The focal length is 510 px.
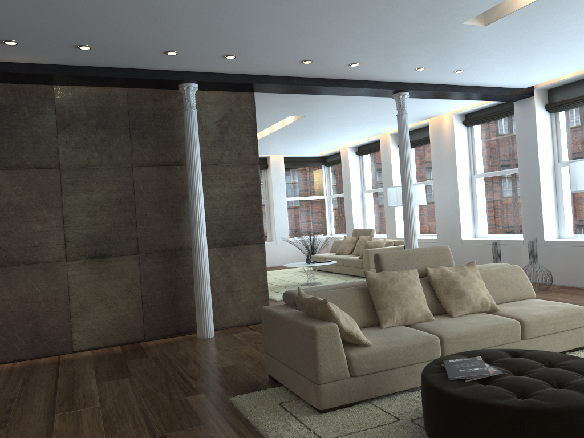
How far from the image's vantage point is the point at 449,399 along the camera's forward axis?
2.55 meters

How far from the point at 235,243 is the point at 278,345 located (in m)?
2.55

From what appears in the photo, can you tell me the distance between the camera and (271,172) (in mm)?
13728

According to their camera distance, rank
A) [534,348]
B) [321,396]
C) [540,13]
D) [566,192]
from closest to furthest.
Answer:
[321,396] → [534,348] → [540,13] → [566,192]

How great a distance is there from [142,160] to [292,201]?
28.5 ft

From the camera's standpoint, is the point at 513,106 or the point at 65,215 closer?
the point at 65,215

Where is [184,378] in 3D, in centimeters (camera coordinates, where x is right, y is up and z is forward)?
(-91, -135, 429)

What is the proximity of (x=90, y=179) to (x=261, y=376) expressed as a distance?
296 centimetres

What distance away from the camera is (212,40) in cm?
471

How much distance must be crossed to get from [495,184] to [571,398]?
23.5 feet

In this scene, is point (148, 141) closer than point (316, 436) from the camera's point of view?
No

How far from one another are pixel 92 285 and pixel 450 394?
13.9 ft

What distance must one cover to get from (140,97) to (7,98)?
53.2 inches

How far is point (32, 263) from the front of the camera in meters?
5.33

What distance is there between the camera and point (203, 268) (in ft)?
18.9

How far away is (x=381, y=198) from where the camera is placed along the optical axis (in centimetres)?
1230

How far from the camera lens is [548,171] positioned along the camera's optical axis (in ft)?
25.6

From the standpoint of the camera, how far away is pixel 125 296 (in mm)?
5694

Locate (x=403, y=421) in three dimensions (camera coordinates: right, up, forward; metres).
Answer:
(0.68, -1.22, 3.06)

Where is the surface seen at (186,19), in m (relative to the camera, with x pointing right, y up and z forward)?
(-0.87, 1.65, 4.18)

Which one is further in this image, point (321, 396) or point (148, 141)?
point (148, 141)

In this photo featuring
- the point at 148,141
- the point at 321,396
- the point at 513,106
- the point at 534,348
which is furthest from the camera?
the point at 513,106

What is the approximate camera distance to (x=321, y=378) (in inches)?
128
